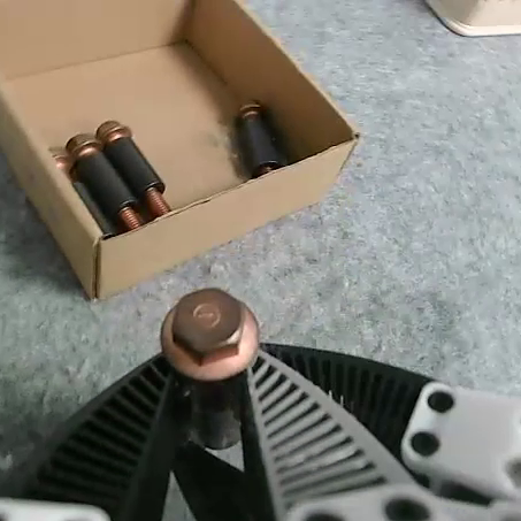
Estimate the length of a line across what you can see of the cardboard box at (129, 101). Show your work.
Actual size ≈ 15.8 cm
Endpoints: (7, 157), (272, 37)
Apparent size = √((272 - 7)² + (157 - 37)²) = 291 px
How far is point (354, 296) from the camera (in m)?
0.276
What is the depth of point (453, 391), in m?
0.111
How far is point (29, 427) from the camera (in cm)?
20.6
